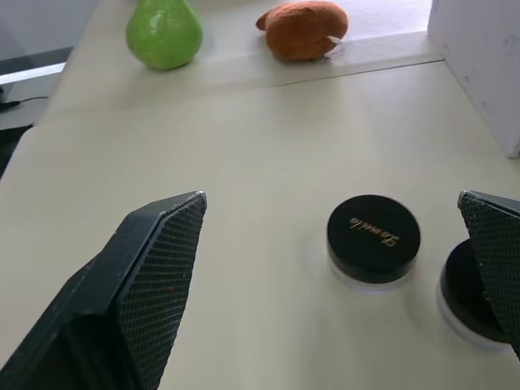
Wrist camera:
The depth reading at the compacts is 20.3 cm.
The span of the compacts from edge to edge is 5.0 cm.
